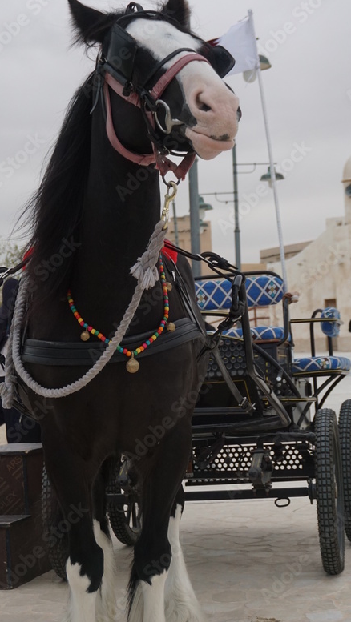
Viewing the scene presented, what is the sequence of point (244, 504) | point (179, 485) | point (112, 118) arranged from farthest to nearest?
point (244, 504) > point (179, 485) > point (112, 118)

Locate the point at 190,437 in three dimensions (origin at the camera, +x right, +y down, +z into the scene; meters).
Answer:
(0.06, 0.52, 3.46)

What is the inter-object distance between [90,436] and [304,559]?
286 centimetres

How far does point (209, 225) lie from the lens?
56632 mm

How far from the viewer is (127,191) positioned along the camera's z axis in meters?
3.10

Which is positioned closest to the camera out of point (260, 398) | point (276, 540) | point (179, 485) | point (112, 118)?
point (112, 118)

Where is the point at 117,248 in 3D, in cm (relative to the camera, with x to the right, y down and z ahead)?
(-22, -24, 316)

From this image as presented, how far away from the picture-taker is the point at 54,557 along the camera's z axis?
16.1ft

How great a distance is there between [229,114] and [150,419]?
4.05ft

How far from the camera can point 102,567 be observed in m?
3.41

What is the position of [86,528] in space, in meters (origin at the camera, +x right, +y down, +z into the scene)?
(-0.36, 0.87, 3.34)

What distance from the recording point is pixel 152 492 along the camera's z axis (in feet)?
11.0

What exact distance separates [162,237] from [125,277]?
23cm

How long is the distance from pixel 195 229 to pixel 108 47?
29.5 ft

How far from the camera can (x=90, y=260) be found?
322cm

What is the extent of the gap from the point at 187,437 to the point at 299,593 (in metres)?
1.85

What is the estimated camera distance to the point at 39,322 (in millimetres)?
3379

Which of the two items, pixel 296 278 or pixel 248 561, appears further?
pixel 296 278

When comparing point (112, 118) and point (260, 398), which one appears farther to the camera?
point (260, 398)

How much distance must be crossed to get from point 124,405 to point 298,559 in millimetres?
2890

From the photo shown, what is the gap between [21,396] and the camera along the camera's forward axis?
369 cm

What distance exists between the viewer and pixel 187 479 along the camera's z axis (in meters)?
5.55

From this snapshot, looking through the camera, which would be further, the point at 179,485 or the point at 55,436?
the point at 179,485
